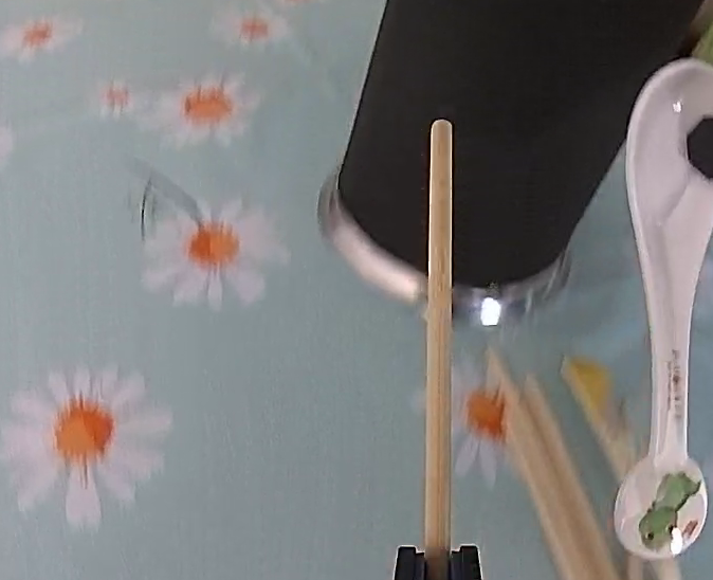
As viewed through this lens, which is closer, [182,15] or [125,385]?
[125,385]

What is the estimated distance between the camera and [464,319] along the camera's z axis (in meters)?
0.272

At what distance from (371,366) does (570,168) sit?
106 millimetres

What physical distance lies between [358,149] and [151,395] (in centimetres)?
12.5

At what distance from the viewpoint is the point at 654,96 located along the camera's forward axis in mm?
162

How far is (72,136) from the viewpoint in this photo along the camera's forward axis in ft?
1.040

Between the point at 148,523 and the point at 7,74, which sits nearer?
the point at 148,523

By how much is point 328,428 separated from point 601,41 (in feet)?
0.523

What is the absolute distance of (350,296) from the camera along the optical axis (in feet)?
0.891

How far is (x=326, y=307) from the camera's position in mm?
266

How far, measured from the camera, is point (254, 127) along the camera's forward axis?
0.339m

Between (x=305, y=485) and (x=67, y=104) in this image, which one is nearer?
(x=305, y=485)

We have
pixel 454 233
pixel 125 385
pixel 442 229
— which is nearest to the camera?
pixel 442 229

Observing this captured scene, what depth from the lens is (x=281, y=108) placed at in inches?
13.99

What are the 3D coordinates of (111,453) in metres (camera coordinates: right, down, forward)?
(-0.085, 0.053, 0.209)

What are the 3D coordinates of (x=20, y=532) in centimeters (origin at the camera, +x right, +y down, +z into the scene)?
(-11.3, 7.3, 18.4)

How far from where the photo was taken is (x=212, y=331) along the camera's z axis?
249mm

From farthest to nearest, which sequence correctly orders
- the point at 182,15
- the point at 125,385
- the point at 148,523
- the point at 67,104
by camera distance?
the point at 182,15 > the point at 67,104 > the point at 125,385 > the point at 148,523

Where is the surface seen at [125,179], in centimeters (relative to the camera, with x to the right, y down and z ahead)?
(-11.1, -5.6, 29.9)

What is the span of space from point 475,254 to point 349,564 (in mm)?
129

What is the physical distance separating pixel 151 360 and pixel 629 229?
10.09 inches

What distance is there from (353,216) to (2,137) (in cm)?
20.1

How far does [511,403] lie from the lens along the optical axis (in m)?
0.248
